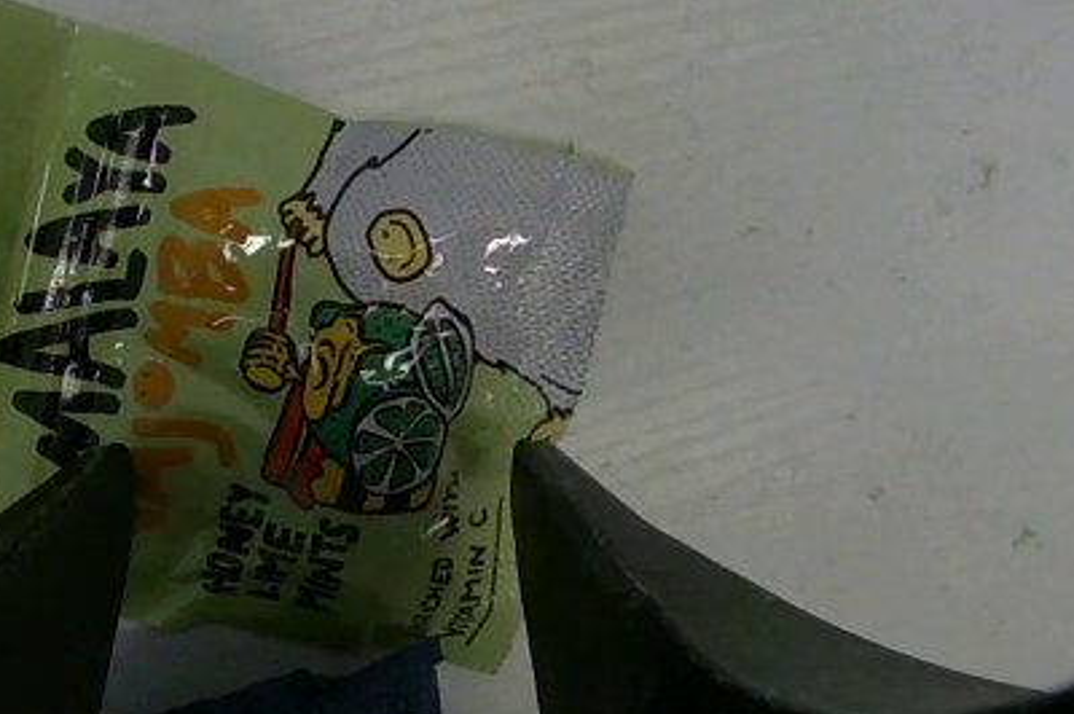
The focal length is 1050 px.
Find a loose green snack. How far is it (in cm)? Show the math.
Position in the image: (232, 358)
Endpoints: (168, 626), (293, 101)
Size in the image = √((293 − 168)² + (626 − 101)²) = 540 px
Real size ≈ 7.8 cm
Depth = focal length × real size ÷ size in the image = 1050 × 7.8 ÷ 540 = 15.2 cm
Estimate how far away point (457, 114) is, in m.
0.161
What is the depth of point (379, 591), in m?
0.156
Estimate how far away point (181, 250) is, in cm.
14.4
